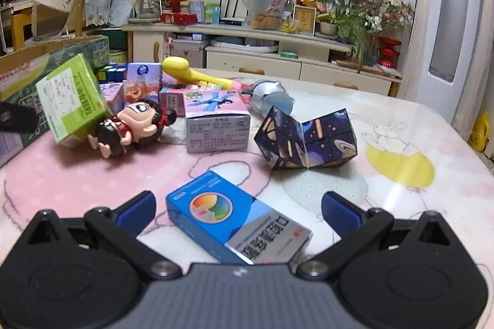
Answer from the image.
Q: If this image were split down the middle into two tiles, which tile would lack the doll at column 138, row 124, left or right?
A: right
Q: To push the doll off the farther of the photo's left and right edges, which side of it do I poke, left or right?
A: left
